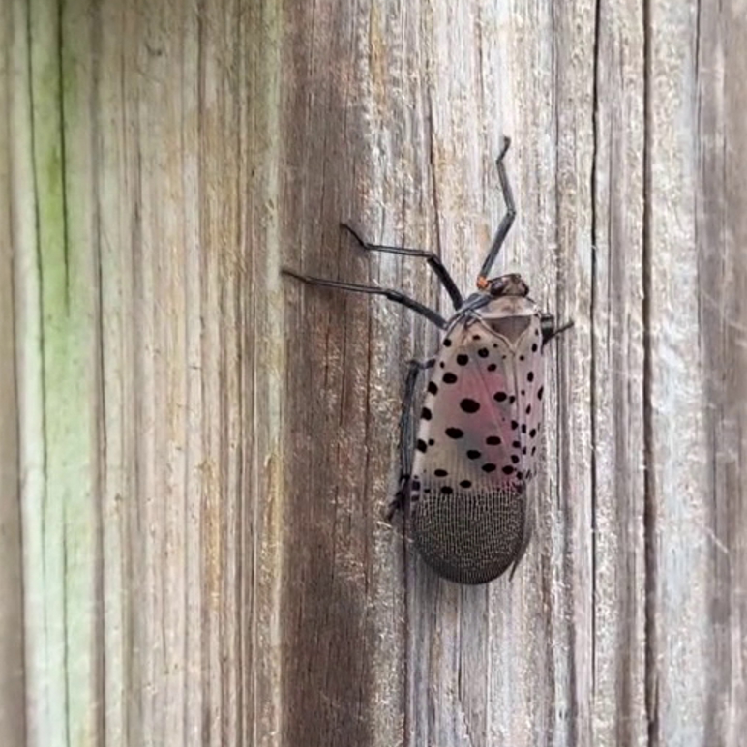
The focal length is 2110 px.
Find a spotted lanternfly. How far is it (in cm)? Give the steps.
Location: (470, 413)
Edge pixels: (470, 581), (507, 138)
Apparent size = √((507 − 470)² + (581 − 138)²) = 445 px
Physical size ≈ 3.7 cm
Distance from the camera = focal length × physical size / apparent size = 2110 × 3.7 / 445 = 17.5 cm
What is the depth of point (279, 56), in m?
0.170
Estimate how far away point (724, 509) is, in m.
0.179
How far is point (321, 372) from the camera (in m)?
0.172
